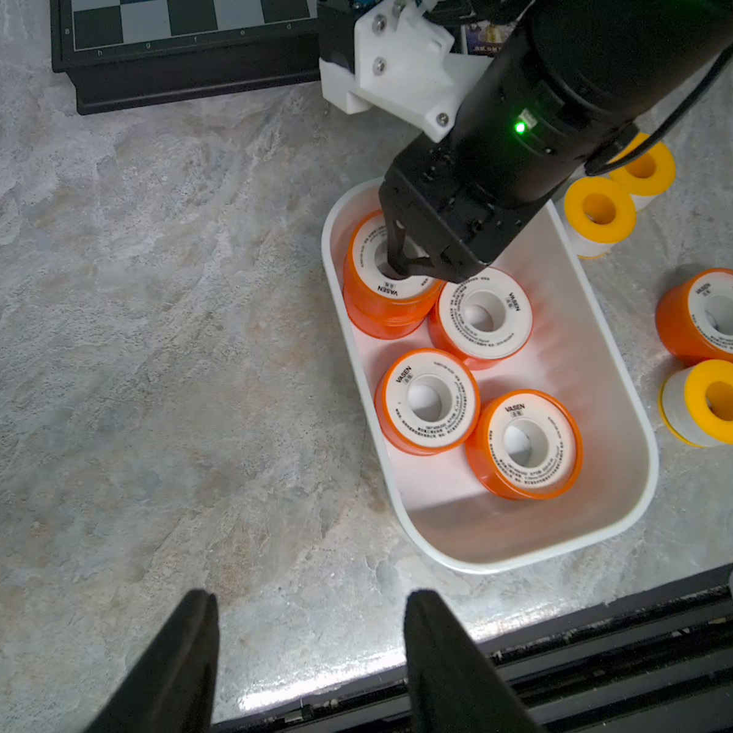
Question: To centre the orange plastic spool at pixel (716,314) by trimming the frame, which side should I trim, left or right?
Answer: left

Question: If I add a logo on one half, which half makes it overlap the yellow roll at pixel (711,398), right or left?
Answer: right

